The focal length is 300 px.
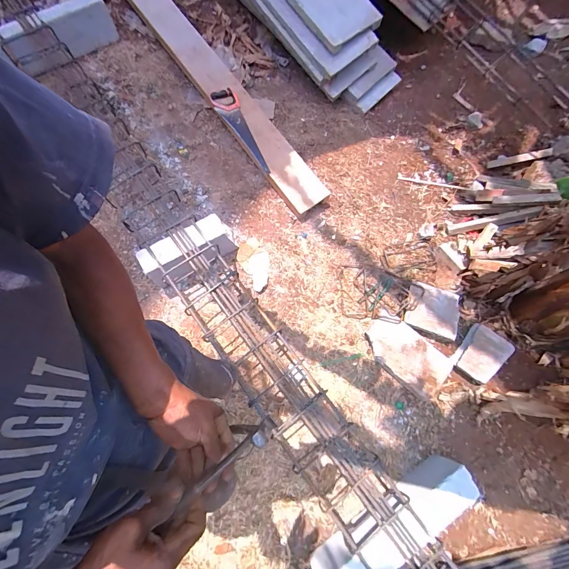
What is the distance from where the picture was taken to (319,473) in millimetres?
1118

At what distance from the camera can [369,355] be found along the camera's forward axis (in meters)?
1.241

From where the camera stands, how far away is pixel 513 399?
112.3 cm

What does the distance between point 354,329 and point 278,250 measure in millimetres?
482

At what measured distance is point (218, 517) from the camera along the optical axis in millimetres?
1057

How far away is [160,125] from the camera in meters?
1.502

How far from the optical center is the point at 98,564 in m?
0.273

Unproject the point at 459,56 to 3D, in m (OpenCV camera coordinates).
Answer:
(0.831, -1.080, 1.439)

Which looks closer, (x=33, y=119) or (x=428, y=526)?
(x=33, y=119)

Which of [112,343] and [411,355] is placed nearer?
[112,343]

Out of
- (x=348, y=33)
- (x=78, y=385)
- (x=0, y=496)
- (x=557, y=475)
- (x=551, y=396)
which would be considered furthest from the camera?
(x=348, y=33)

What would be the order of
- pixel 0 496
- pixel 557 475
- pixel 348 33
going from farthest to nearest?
pixel 348 33, pixel 557 475, pixel 0 496

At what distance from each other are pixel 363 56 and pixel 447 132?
55.7 centimetres

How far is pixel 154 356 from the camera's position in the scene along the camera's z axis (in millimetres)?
368

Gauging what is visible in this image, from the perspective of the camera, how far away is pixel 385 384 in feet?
3.971

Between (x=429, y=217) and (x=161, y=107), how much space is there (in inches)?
56.38

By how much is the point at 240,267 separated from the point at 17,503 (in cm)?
112.4

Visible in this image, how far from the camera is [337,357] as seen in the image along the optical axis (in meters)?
1.251

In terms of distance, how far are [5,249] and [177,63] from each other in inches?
70.45

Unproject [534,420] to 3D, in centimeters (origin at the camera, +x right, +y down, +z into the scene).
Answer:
(90.9, 49.5, 110.4)

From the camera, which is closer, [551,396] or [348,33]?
[551,396]

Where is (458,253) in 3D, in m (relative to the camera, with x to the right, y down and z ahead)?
(0.769, -0.138, 1.346)

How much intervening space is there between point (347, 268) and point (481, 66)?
117.4cm
